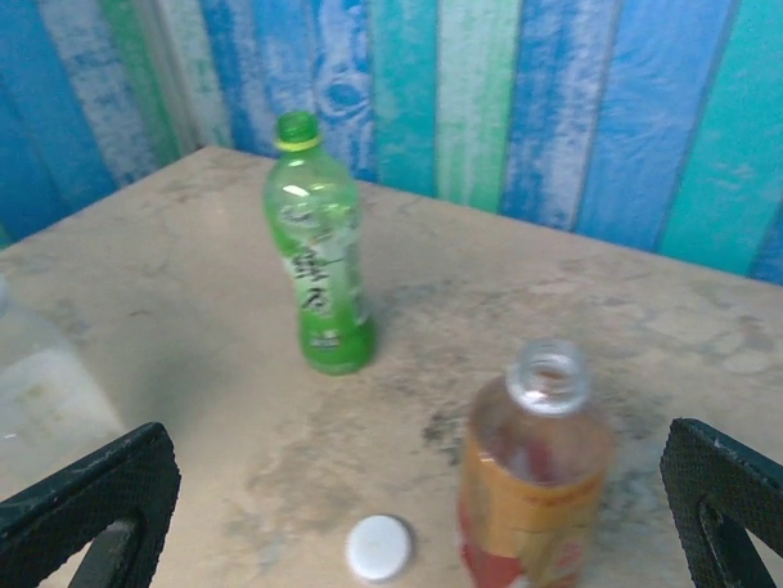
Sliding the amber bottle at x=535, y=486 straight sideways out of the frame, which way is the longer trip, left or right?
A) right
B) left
B) left
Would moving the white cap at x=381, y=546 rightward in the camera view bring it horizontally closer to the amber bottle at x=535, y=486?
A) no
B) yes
B) yes
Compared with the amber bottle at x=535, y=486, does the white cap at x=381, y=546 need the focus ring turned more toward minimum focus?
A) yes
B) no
B) no
